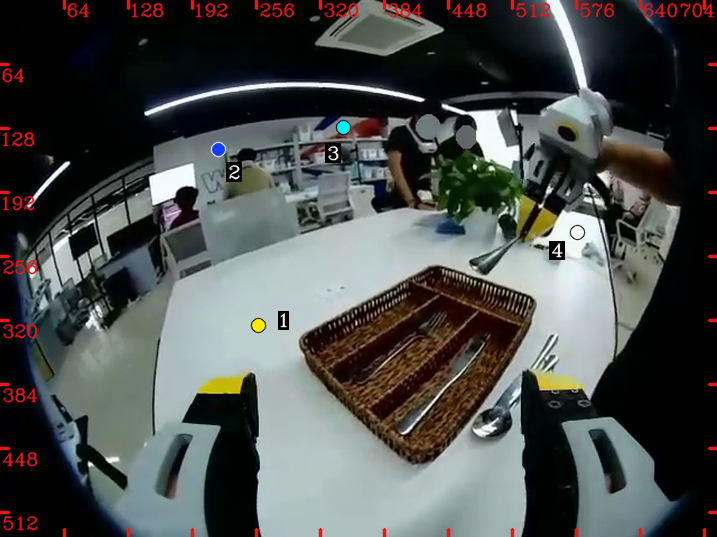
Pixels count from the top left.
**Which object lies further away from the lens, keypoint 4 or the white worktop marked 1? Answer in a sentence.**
Of keypoint 4 and the white worktop marked 1, the more remote from the camera is keypoint 4.

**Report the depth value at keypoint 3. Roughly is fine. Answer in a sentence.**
The camera is separated from keypoint 3 by 409 centimeters.

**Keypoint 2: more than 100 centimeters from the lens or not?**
yes

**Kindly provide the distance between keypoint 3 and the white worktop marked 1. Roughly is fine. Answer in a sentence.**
The direct distance between keypoint 3 and the white worktop marked 1 works out to 482 centimeters.

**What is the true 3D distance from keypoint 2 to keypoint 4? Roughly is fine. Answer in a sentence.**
Measured in 3D, the distance from keypoint 2 to keypoint 4 is 491 centimeters.

